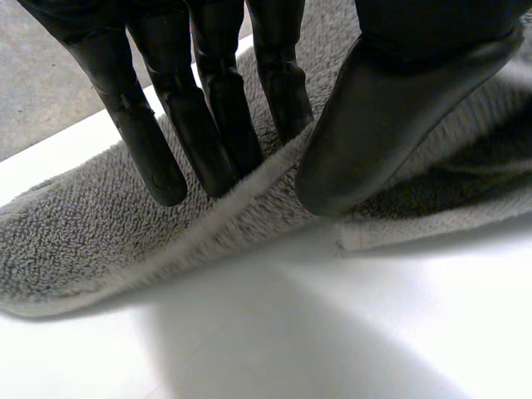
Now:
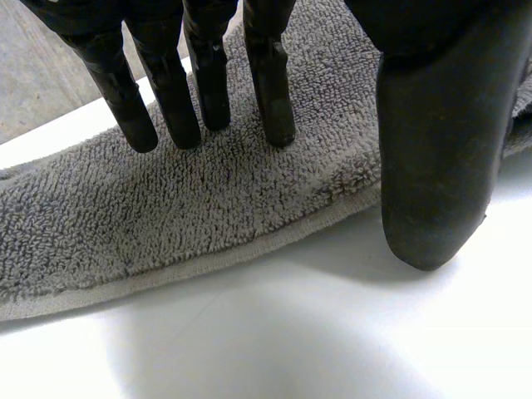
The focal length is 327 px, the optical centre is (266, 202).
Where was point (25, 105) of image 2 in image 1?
[80, 95]
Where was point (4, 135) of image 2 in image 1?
[62, 123]
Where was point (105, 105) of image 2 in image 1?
[151, 95]
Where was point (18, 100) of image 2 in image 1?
[75, 91]
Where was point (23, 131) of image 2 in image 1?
[79, 119]
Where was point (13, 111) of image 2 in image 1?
[70, 101]
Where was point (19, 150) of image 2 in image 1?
[75, 138]
